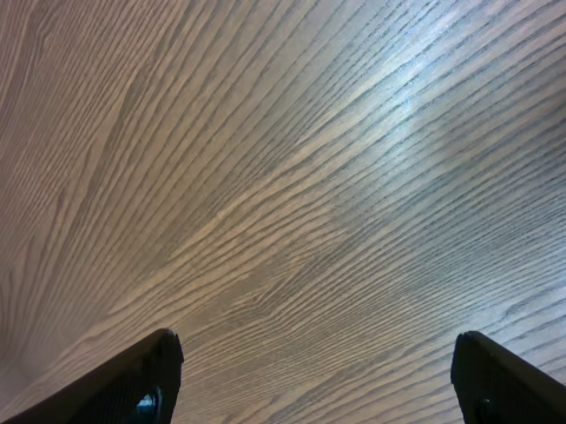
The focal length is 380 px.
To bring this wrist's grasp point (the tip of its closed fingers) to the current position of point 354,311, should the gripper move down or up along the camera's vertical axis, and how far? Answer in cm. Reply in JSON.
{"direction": "down", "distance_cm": 4.1}

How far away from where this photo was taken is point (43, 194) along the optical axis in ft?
1.353

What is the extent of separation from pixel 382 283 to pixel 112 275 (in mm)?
284

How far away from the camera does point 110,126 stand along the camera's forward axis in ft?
1.090

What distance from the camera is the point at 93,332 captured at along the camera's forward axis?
1.537 ft

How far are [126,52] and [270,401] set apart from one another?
12.91 inches

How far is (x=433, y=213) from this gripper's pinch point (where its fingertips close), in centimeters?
16.5

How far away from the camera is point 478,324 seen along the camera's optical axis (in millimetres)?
243

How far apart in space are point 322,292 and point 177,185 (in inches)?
5.75

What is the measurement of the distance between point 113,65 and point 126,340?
29.6 centimetres

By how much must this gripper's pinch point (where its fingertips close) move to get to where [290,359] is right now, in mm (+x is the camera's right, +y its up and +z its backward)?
(-1, -95, -241)

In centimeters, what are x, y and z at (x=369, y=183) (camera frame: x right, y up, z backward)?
(5.6, 1.9, -24.4)

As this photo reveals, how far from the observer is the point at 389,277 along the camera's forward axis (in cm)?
26.1

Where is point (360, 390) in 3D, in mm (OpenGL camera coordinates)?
(64, -148, -312)

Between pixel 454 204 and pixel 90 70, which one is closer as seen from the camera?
pixel 454 204

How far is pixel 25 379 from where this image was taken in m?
0.610

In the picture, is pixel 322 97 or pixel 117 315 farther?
pixel 117 315

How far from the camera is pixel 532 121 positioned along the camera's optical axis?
0.189 m

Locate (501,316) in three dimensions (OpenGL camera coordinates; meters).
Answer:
(0.141, -0.067, -0.234)

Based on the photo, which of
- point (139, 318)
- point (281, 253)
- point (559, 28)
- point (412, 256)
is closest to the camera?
point (559, 28)

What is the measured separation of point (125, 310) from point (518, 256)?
0.378m

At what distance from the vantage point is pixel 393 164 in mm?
232

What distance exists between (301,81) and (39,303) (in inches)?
17.83

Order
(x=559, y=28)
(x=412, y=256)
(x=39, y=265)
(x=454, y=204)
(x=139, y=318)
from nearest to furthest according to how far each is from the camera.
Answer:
1. (x=559, y=28)
2. (x=454, y=204)
3. (x=412, y=256)
4. (x=139, y=318)
5. (x=39, y=265)

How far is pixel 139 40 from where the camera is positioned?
11.26 inches

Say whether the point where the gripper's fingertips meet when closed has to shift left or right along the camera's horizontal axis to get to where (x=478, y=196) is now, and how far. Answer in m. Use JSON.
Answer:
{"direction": "right", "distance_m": 0.106}
